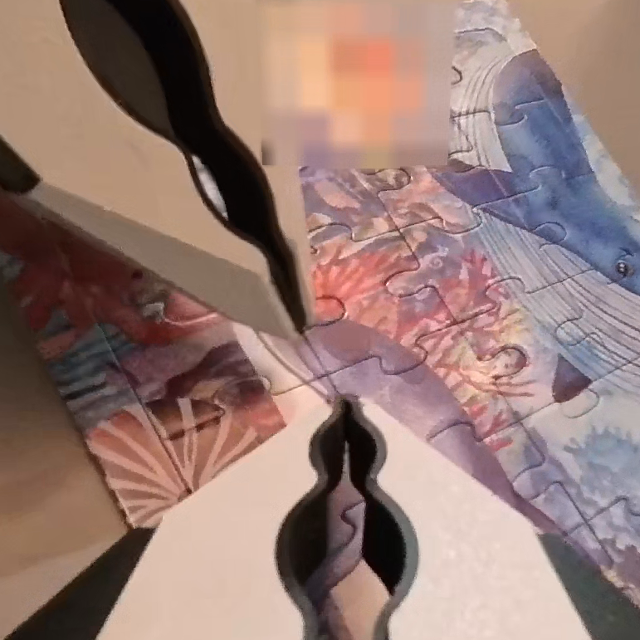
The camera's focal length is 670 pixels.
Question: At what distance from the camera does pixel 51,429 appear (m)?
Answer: 0.148 metres

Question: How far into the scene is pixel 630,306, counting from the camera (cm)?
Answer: 22.7 centimetres

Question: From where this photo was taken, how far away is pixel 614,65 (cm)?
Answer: 29.8 centimetres

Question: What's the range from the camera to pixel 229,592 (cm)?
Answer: 7.9 centimetres

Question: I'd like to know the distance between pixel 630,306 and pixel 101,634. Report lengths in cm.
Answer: 20.6 centimetres

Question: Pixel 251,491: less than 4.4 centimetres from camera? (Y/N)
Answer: N

